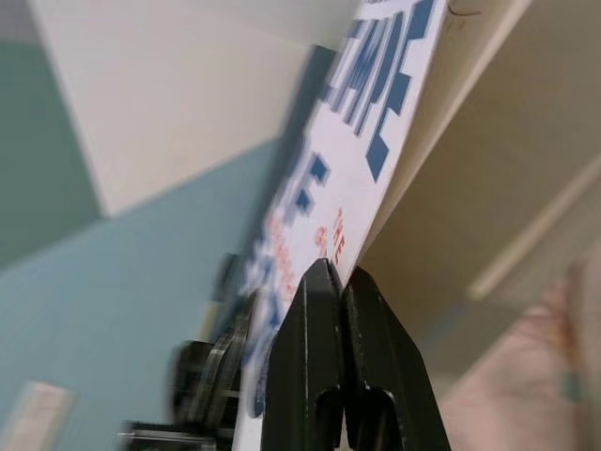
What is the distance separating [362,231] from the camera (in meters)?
0.09

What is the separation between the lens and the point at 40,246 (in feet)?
2.77

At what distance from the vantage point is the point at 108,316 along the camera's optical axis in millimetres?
835

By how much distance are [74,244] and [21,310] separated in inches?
6.69

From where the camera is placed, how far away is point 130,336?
2.729 feet

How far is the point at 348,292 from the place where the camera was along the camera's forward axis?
8.2 cm

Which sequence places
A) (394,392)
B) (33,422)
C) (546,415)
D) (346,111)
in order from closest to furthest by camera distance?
(394,392) → (346,111) → (546,415) → (33,422)

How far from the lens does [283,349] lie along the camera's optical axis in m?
0.07

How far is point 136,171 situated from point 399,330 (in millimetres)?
926

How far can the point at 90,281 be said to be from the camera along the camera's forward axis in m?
0.84

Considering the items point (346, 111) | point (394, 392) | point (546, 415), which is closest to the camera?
point (394, 392)

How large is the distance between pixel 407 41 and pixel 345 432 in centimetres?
9.2

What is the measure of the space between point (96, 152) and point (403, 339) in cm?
97.8

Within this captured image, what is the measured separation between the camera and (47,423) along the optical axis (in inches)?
31.35

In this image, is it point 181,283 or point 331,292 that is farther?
point 181,283

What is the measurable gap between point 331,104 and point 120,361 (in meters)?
0.84

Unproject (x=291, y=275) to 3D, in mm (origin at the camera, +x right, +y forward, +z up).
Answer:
(-3, 131, -17)

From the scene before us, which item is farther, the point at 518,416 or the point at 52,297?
the point at 52,297

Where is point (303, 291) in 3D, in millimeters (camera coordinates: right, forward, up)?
(0, 83, -14)

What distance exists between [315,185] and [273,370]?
8.2 centimetres

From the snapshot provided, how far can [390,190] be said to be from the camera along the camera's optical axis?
0.09m

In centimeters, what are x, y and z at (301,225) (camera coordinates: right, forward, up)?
(0.0, 14.0, 0.0)

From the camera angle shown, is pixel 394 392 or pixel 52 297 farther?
pixel 52 297
